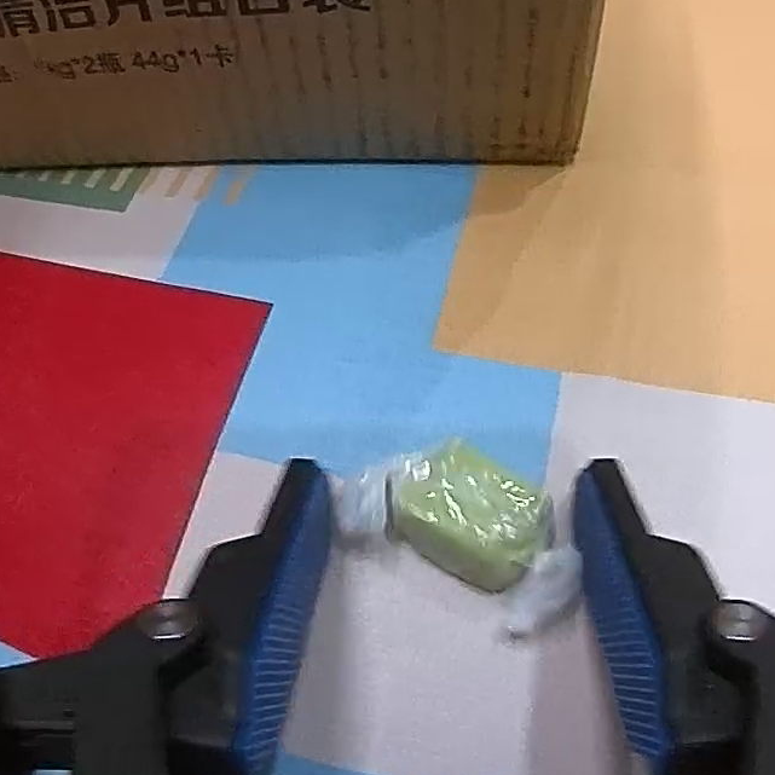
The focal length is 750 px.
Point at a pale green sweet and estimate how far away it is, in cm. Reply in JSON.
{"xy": [484, 524], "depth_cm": 11.3}
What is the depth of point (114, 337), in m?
0.15
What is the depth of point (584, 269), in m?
0.16
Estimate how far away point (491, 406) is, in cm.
14.1
